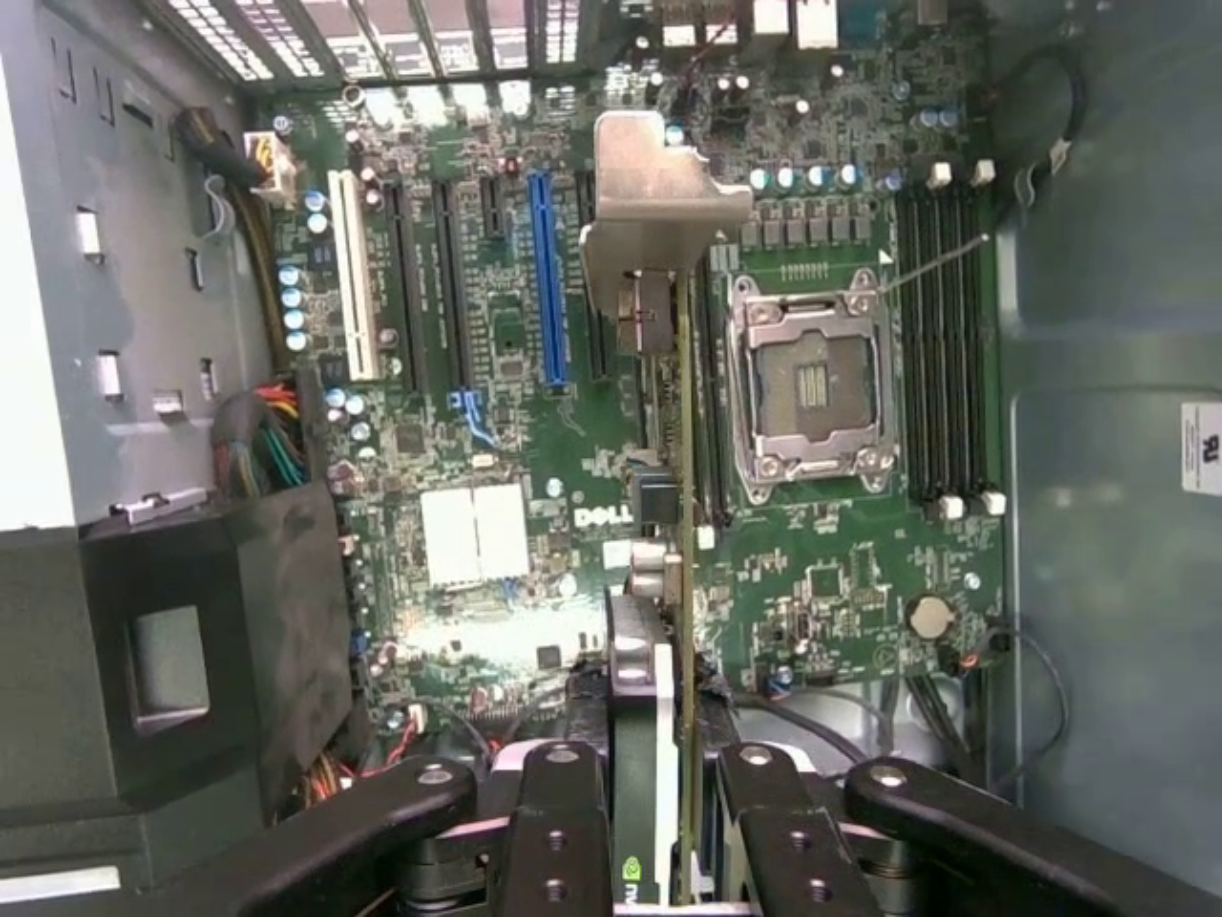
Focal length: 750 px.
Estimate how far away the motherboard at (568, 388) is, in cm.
33.9
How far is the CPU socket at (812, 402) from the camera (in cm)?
34.0
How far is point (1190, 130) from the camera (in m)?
0.235
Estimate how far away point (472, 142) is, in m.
0.322
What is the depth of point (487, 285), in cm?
32.9
